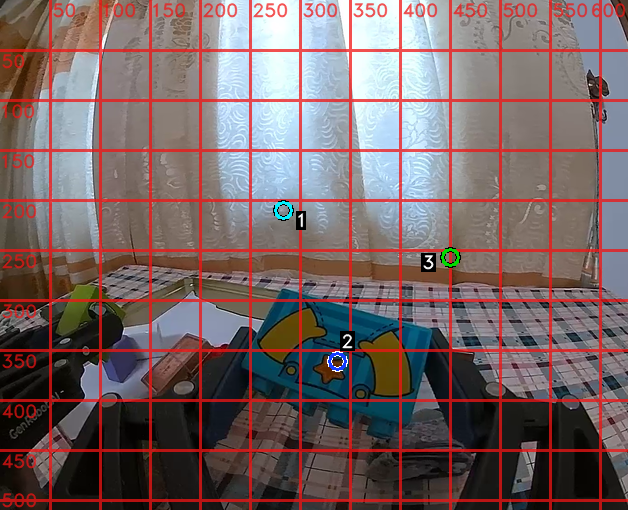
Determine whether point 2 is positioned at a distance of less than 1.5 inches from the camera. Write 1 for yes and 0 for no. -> 0
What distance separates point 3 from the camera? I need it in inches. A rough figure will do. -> 18 inches
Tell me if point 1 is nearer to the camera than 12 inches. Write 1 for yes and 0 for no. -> 0
